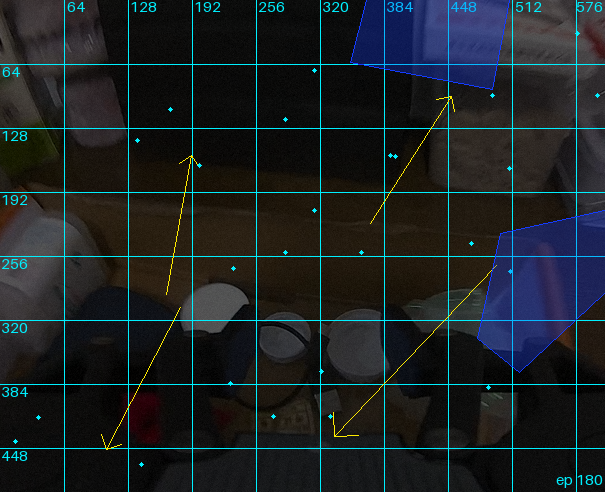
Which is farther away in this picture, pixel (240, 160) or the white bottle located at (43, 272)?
Comparing pixel (240, 160) with the white bottle located at (43, 272), the object at greater depth is pixel (240, 160).

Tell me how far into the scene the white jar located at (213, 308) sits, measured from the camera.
The camera sees the white jar located at (213, 308) at a depth of 24.7 cm.

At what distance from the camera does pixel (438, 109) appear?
The distance from the camera to pixel (438, 109) is 28.2 cm.

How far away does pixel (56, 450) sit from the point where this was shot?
The camera depth at pixel (56, 450) is 5.0 cm.

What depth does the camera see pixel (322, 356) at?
The range from the camera to pixel (322, 356) is 22.9 cm.

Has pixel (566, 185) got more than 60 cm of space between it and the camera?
no

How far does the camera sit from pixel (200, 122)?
The depth of pixel (200, 122) is 34.9 cm.

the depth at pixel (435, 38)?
The distance from the camera to pixel (435, 38) is 20.6 cm.

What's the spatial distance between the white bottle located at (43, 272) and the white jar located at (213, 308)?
Between the white bottle located at (43, 272) and the white jar located at (213, 308), the distance is 10.4 cm.

